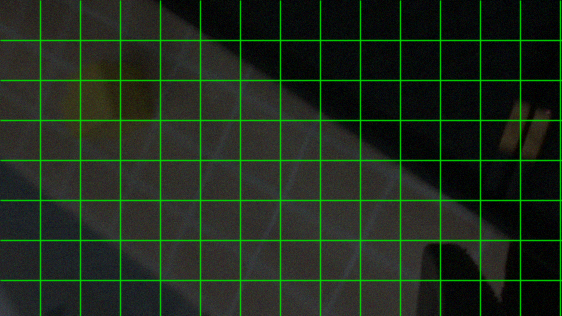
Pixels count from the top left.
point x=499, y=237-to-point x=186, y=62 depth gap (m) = 0.074
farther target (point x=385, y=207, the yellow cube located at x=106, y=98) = yellow cube located at x=106, y=98
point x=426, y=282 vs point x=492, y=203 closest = point x=426, y=282
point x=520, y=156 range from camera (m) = 0.226
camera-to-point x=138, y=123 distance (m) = 0.317
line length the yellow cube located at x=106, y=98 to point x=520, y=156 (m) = 0.219
